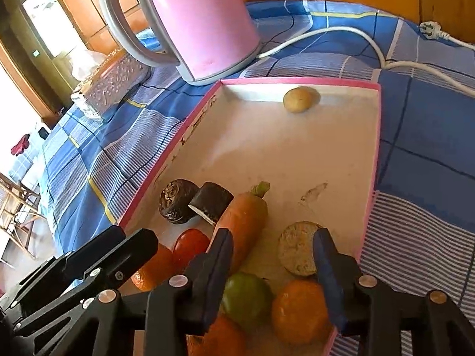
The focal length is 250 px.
Prompt: Based on this photo, what's the distance between the green fruit at (247, 297) and the small potato at (298, 99) in centimeters? Return JSON.
Response: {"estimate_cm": 18.6}

Prompt: For the small potato at (298, 99), is its width over 4 centimeters? Return JSON.
Response: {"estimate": false}

Prompt: The green fruit and the small potato at (298, 99): which is further from the camera? Return JSON.
Response: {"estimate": "small potato"}

Prompt: What does the small potato at (298, 99) measure lengthwise in centimeters? Return JSON.
Response: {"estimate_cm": 3.6}

